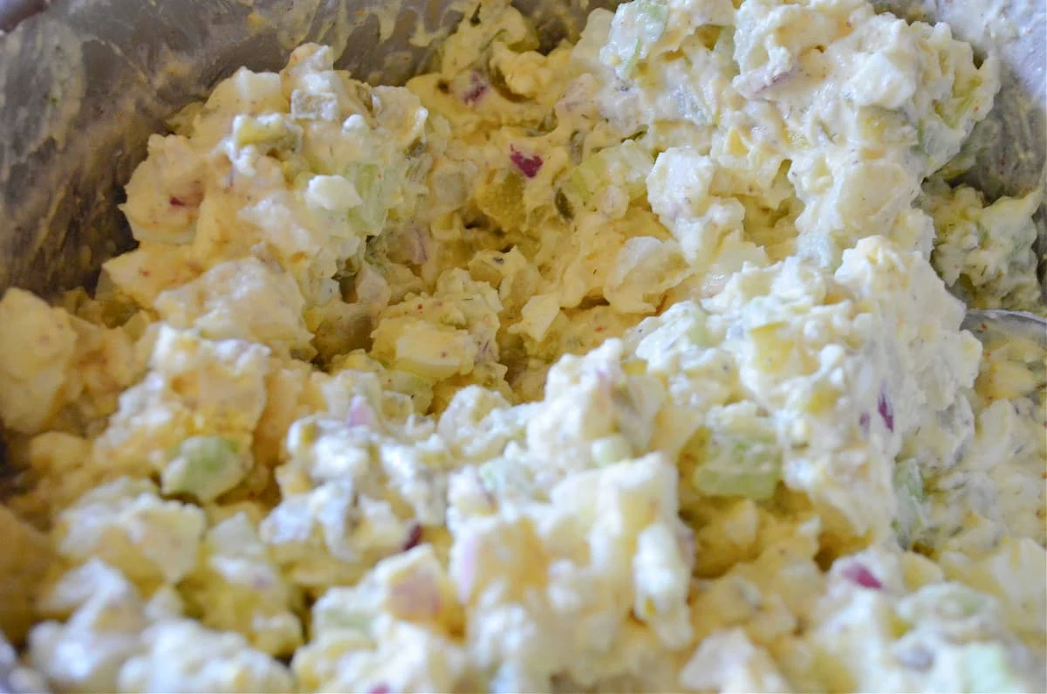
Query: Teleop here, how wide is the diced celery piece located at <738, 467> so I can set the jaws?
Result: 8 mm
Query: Can you tell how far the diced celery piece located at <738, 467> is from the camera?
Result: 182 mm
